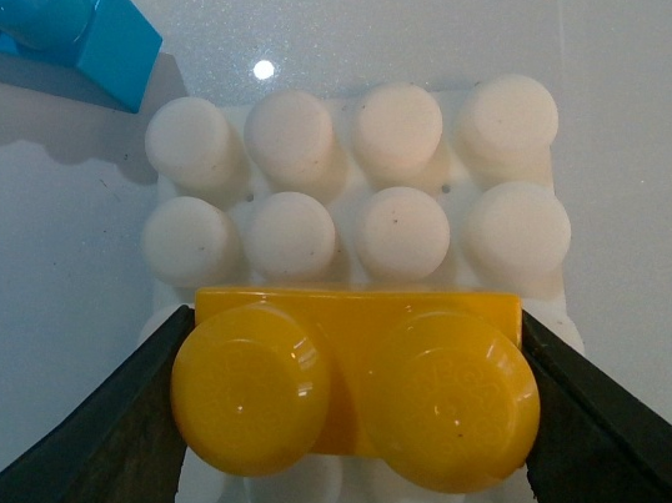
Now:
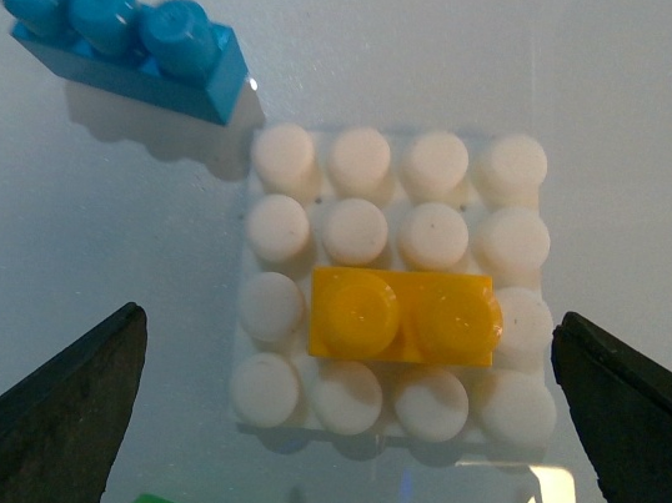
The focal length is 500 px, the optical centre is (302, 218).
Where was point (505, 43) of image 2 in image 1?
out of view
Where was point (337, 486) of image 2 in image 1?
out of view
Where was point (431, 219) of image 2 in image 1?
moved
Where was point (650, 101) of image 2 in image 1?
out of view
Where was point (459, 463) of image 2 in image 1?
out of view
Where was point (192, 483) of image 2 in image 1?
out of view
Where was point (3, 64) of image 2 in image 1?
out of view
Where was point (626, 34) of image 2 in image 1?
out of view
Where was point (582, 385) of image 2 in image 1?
on the gripper
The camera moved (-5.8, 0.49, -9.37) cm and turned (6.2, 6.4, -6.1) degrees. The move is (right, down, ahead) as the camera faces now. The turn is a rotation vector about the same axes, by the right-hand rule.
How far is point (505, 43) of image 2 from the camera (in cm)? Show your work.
In image 1: out of view, so can't triangulate
Depth by eye ≈ 27.7 cm
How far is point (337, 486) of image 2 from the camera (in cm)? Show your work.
In image 1: out of view, so can't triangulate
Depth by eye ≈ 22.4 cm
